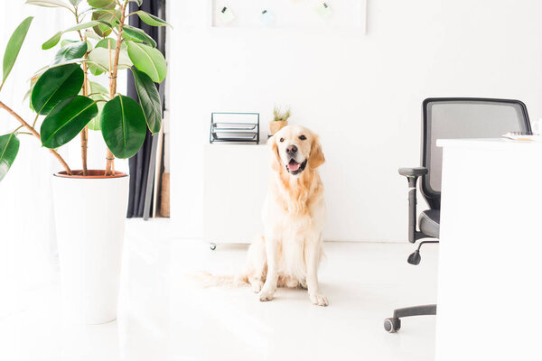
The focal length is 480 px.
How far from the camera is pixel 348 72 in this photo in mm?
3439

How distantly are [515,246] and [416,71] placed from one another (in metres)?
2.56

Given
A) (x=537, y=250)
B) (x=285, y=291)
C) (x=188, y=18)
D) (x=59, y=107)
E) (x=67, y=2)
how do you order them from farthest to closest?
(x=188, y=18) → (x=67, y=2) → (x=285, y=291) → (x=59, y=107) → (x=537, y=250)

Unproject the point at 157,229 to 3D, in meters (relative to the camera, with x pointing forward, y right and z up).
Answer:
(3.71, -0.87, -0.38)

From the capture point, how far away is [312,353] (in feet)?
5.64

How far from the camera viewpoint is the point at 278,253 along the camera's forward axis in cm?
232

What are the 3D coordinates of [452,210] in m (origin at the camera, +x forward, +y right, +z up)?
(1.29, 0.48, -0.08)

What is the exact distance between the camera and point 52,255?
254cm

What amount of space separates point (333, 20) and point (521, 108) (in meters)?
1.58

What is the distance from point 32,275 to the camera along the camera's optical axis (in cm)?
233

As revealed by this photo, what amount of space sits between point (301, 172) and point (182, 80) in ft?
5.08

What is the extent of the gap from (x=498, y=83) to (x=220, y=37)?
2.01 meters

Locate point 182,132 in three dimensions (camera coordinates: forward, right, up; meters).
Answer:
(3.47, -0.63, 0.35)

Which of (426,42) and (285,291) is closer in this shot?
(285,291)

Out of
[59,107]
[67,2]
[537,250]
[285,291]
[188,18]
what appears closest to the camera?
[537,250]

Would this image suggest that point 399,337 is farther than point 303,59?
No

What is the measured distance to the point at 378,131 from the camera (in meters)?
3.48

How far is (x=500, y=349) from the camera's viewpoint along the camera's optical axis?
1142 mm

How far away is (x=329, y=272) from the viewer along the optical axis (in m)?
2.76

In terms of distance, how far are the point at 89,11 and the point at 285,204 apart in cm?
114

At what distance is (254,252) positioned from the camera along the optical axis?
244cm

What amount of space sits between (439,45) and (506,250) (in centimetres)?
264
